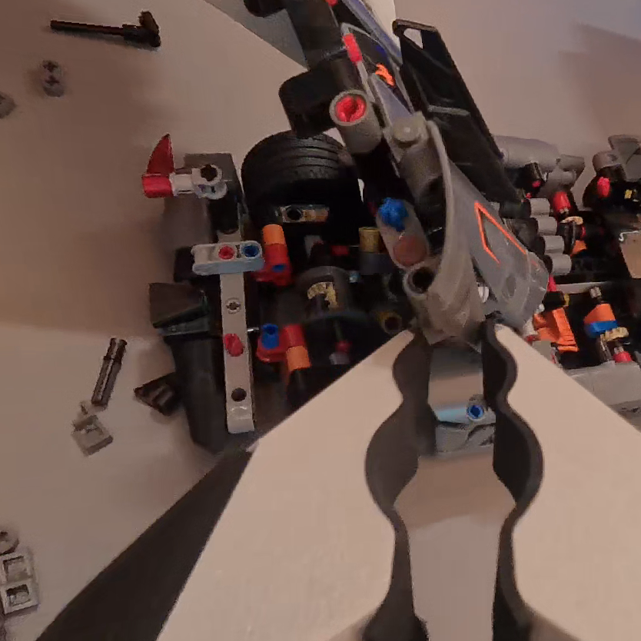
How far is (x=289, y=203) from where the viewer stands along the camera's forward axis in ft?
0.796

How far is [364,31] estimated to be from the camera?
0.525 ft

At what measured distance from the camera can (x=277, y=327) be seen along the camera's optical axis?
0.753 ft

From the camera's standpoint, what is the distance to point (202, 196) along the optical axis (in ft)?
0.717

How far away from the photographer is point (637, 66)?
1.246 feet

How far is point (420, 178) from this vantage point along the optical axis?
0.126 meters

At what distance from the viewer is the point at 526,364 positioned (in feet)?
0.358

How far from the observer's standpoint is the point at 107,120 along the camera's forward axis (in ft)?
0.946

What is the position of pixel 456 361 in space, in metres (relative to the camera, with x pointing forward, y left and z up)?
(0.187, -0.044, -0.014)

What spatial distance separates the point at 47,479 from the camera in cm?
21.3
